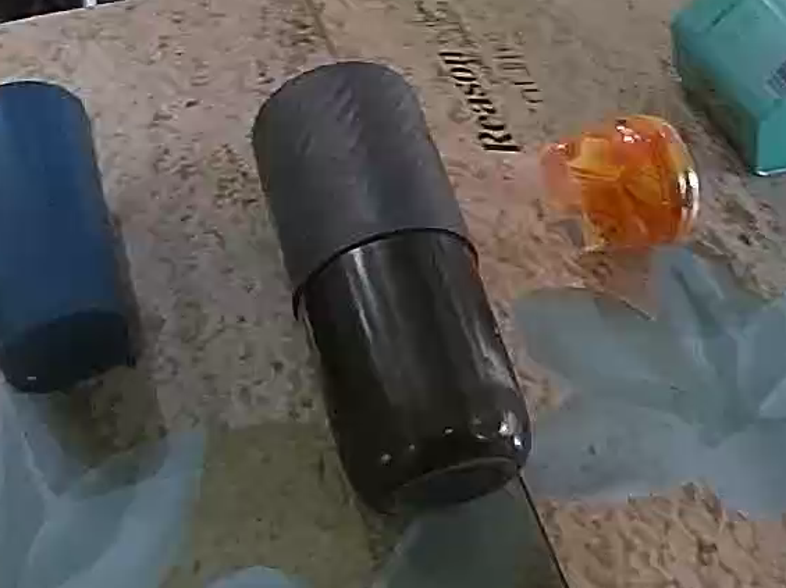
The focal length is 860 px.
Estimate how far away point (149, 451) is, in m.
0.317
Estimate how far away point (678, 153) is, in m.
0.363
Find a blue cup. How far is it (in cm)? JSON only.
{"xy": [32, 234], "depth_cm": 28.9}
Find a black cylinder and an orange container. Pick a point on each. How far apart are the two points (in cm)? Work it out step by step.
Black cylinder: pixel (394, 268), depth ≈ 29.3 cm
Orange container: pixel (623, 178), depth ≈ 36.0 cm
Offset across the image ≈ 10.9 cm
Depth offset = 36.0 - 29.3 = 6.7 cm
Distance = √(offset across the image² + depth offset²) = √(10.9² + 6.7²) = 12.8 cm
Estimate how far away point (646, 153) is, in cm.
36.1
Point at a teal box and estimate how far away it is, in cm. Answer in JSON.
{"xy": [776, 60], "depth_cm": 40.4}
